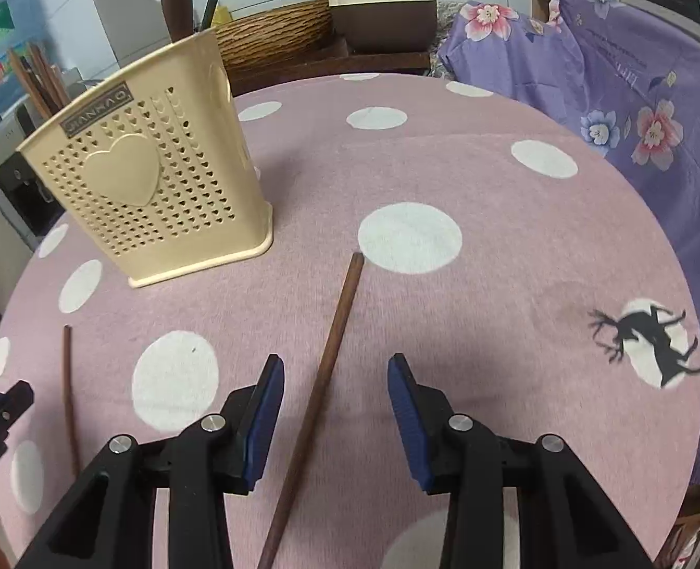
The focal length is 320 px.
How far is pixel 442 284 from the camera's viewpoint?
190 millimetres

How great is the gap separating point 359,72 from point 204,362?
67.6 cm

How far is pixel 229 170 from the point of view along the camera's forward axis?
6.84 inches

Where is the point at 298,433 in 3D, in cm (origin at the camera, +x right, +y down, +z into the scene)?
(-2.5, 7.5, 14.8)

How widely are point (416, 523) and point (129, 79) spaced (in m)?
0.25

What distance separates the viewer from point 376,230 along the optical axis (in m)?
0.23

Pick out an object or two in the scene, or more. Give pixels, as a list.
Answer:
- purple flowered cloth (648,101)

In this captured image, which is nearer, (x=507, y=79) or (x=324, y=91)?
(x=324, y=91)

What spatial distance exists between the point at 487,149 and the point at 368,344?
23.2 centimetres

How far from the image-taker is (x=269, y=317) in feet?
0.63

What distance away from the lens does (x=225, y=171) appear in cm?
17.2

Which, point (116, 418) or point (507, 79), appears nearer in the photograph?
point (116, 418)

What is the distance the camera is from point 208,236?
0.680ft

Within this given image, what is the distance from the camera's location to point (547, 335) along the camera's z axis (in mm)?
158

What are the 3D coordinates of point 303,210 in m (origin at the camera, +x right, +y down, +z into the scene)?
(-0.037, -0.059, 0.251)

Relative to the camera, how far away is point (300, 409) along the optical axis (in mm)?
155

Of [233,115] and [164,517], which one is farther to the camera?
[233,115]

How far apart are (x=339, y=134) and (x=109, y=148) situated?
0.24 metres
